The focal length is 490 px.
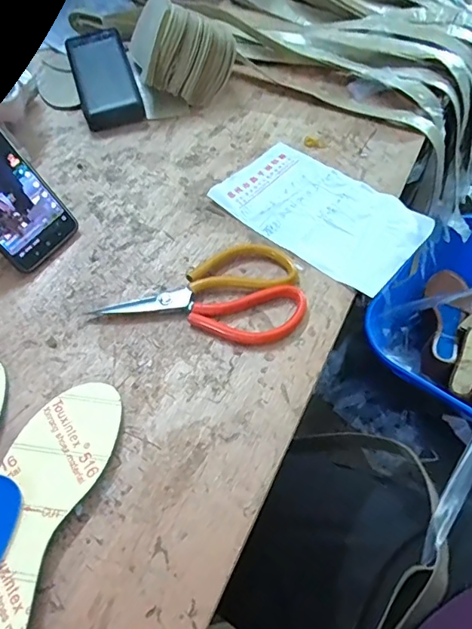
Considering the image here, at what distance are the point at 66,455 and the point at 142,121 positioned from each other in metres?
0.430

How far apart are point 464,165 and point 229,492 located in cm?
64.4

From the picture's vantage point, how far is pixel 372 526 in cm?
44.3

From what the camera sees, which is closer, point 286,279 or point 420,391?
point 286,279

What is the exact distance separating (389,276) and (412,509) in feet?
0.703

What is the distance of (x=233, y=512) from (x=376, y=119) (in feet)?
1.597

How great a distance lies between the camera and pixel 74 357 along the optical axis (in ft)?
1.391

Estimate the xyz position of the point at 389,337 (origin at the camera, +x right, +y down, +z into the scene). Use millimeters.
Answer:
(359, 54, 1146)

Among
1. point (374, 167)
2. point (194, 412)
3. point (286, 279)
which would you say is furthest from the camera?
point (374, 167)

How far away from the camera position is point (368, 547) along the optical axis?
429 mm

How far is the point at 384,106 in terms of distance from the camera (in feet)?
1.975

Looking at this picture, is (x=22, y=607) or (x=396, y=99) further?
(x=396, y=99)

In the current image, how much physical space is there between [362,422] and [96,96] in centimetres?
85.0

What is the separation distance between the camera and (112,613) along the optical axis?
0.314 metres

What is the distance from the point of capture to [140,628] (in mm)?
309

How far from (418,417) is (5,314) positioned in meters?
0.923

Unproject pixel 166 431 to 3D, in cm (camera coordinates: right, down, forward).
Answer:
(-5.5, 9.1, 38.3)

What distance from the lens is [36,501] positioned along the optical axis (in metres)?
0.340

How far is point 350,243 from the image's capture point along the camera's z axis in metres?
0.485

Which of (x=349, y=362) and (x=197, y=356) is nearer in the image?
(x=197, y=356)

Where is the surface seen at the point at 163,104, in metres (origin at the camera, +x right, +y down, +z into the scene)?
(-0.092, -0.266, 0.620)

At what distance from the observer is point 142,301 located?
44.8cm

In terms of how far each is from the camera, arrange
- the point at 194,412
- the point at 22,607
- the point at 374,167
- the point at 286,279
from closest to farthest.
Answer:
the point at 22,607 → the point at 194,412 → the point at 286,279 → the point at 374,167
